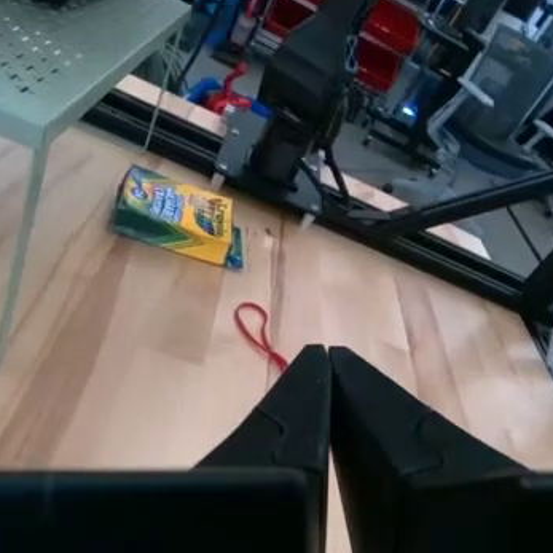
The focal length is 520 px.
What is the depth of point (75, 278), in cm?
36.2
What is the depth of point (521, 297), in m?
0.645
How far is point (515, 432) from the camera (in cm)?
45.6
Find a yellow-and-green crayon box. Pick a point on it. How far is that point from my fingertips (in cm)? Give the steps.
Where the fingertips would meet: pixel (329, 374), depth ~ 11.0 cm
Yellow-and-green crayon box: pixel (172, 215), depth ~ 43.3 cm
Forward = object depth - fingertip depth = 43.3 - 11.0 = 32.3 cm
Right of the fingertips ~ -10.1 cm
Down from the fingertips ~ -7.6 cm
Total distance = sqrt(forward**2 + right**2 + down**2) = sqrt(32.3**2 + (-10.1)**2 + (-7.6)**2) = 34.7 cm
